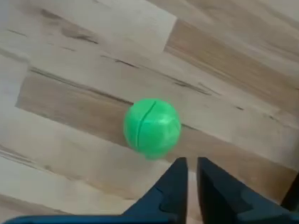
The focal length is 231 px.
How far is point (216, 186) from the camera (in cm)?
7.4
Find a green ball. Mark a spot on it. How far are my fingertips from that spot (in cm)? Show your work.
Where the fingertips would meet: pixel (192, 166), depth ≈ 10.9 cm
Green ball: pixel (152, 128), depth ≈ 17.9 cm
Ahead = object depth − fingertip depth = 17.9 − 10.9 = 7.0 cm
Right of the fingertips ≈ -2.4 cm
Down from the fingertips ≈ -1.8 cm
Distance = √(ahead² + right² + down²) = √(7.0² + (-2.4)² + (-1.8)²) = 7.6 cm
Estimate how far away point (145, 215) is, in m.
0.057
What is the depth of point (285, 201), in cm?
27.1
